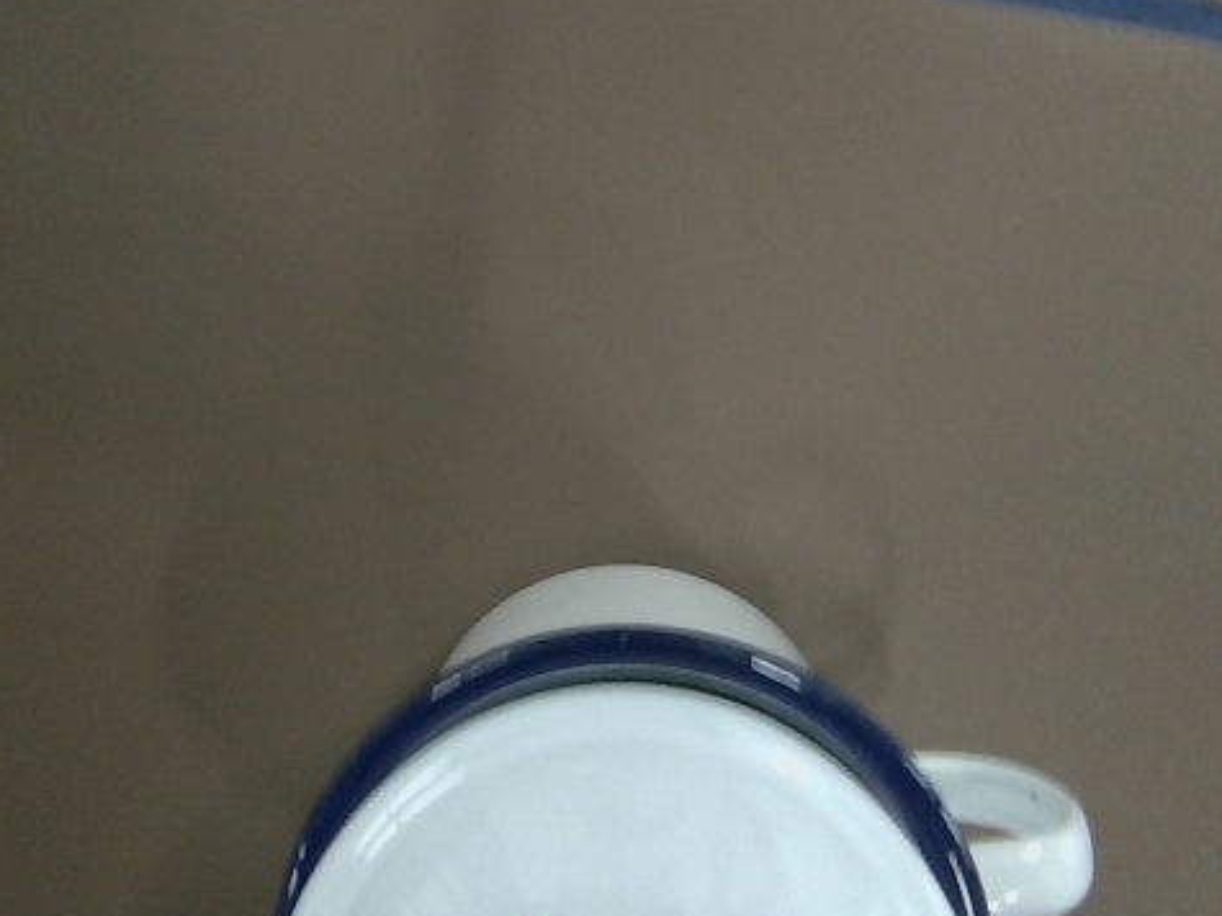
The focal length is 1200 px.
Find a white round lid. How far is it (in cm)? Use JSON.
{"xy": [644, 865], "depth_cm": 15.7}
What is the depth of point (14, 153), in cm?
28.8
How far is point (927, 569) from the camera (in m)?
0.284
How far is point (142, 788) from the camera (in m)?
0.287
